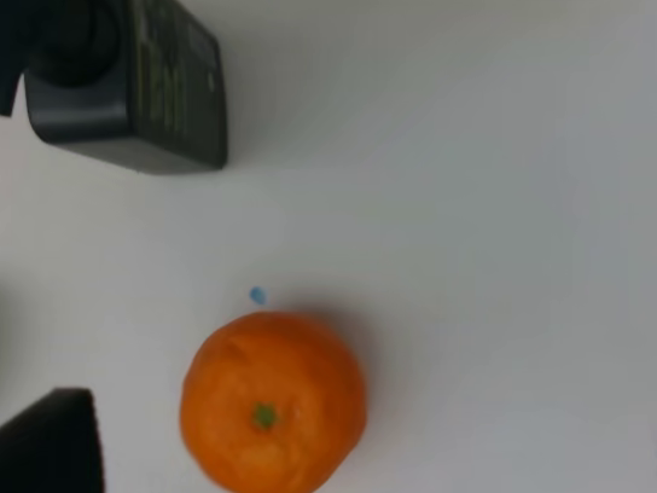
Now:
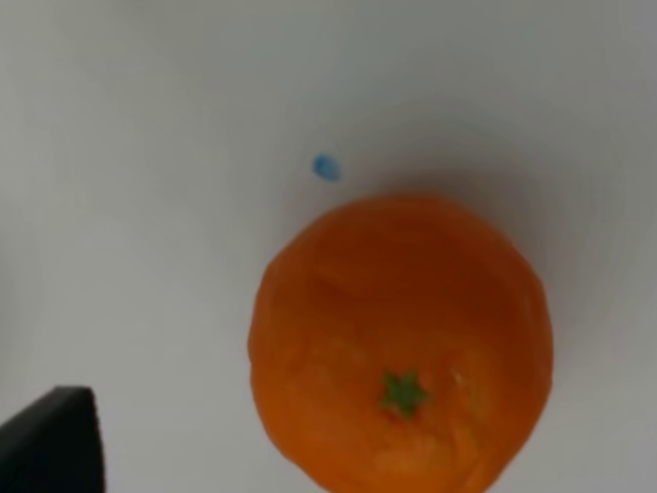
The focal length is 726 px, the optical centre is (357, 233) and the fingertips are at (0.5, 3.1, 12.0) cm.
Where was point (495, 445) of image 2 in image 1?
[313, 456]
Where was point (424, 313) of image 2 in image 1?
[283, 371]
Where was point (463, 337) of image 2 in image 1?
[302, 387]
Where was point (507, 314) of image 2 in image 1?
[333, 381]
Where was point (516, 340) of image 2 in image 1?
[335, 396]
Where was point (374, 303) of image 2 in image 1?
[257, 361]
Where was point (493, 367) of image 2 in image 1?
[316, 406]
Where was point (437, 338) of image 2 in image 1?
[287, 385]
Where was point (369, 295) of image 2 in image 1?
[255, 357]
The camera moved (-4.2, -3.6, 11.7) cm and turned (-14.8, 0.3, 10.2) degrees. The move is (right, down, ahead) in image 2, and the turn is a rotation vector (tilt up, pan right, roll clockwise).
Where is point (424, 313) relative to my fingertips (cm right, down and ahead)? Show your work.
Same point in image 1: (283, 371)
Lens distortion: small
Without the rotation = (283, 371) rotated by (14.8, -0.3, -10.2) degrees = (289, 194)
Shift in x = 289 - 424 = -135 px
Pixels from centre = 289 - 357 = -68 px
Depth = (focal length * move right - pixels from centre * move ahead) / shift = (726 * (-4.2) - (-68) * 11.7) / (-135) = (-3049.2 - (-795.6)) / (-135) = -2253.6 / (-135) = 16.7 cm
Right of the camera = (x - centre x) * depth / focal length = (424 - 357) * 16.7 / 726 = 1.5 cm
Down from the camera = (y - centre y) * depth / focal length = (313 - 233) * 16.7 / 726 = 1.8 cm
From the fingertips = (right, down, depth) - fingertips = (1.5, 1.8, 16.7) - (0.5, 3.1, 12.0) = (1.0, -1.3, 4.7) cm
Between the fingers? no
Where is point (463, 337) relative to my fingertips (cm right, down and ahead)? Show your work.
Same point in image 1: (302, 387)
Lens distortion: small
Without the rotation = (302, 387) rotated by (14.8, -0.3, -10.2) degrees = (310, 206)
Shift in x = 310 - 463 = -153 px
Pixels from centre = 310 - 357 = -47 px
Depth = (focal length * move right - pixels from centre * move ahead) / shift = (726 * (-4.2) - (-47) * 11.7) / (-153) = (-3049.2 - (-549.9)) / (-153) = -2499.3 / (-153) = 16.3 cm
Right of the camera = (x - centre x) * depth / focal length = (463 - 357) * 16.3 / 726 = 2.4 cm
Down from the camera = (y - centre y) * depth / focal length = (337 - 233) * 16.3 / 726 = 2.3 cm
From the fingertips = (right, down, depth) - fingertips = (2.4, 2.3, 16.3) - (0.5, 3.1, 12.0) = (1.9, -0.8, 4.3) cm
Between the fingers? no
